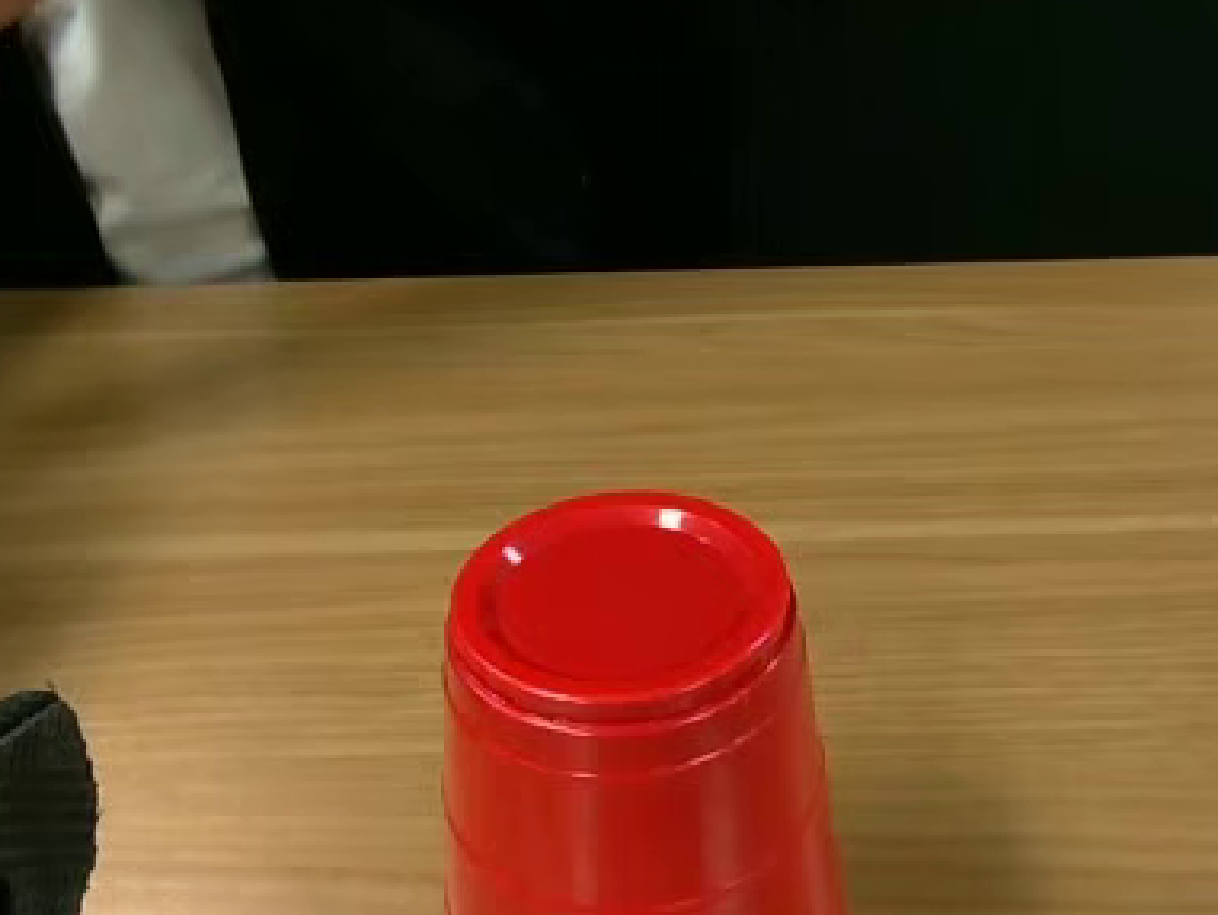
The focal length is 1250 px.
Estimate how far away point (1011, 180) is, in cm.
82.4
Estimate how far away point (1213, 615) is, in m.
0.382
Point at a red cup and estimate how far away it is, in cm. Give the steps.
Location: (647, 910)
Opposite edges: (445, 782), (826, 782)
Size in the image = 826 - 445 = 381 px
Physical size ≈ 7.0 cm
Distance = focal length · physical size / size in the image = 1250 · 7.0 / 381 = 23.0 cm
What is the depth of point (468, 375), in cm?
54.8
